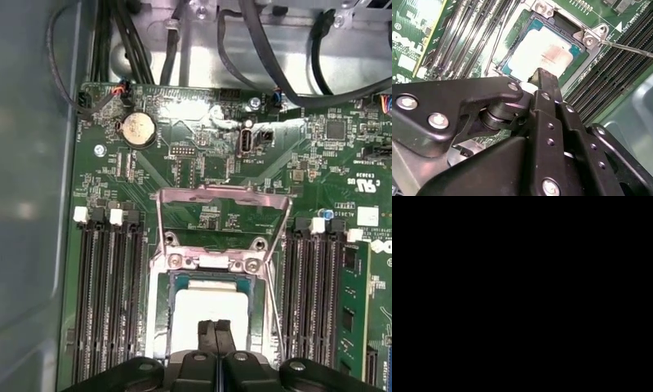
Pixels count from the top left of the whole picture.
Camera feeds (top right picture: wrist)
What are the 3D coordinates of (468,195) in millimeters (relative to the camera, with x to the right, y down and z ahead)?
(-14, 26, 59)

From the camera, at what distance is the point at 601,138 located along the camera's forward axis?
11.7 centimetres

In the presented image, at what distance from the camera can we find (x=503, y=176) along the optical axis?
7.0 cm

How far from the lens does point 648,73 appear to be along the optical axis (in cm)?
19.2

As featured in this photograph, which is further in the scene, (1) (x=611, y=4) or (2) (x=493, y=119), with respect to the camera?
(1) (x=611, y=4)

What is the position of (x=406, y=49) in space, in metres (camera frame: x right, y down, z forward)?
(-0.099, -0.042, 0.188)

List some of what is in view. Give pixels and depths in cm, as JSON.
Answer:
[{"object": "cpu", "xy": [535, 49], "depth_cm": 17.6}]

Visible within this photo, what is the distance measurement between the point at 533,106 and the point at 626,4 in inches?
4.33

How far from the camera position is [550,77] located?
0.160m

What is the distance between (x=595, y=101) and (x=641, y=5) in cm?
8.8

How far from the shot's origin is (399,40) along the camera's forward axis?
0.185 m

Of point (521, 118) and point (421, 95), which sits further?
point (521, 118)

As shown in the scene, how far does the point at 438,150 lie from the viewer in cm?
7.2

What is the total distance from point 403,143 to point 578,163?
66mm

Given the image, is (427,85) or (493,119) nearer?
(427,85)

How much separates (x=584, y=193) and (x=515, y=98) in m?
0.054

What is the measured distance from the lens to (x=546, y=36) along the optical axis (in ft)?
0.560

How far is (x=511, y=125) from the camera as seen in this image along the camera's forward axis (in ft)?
0.386
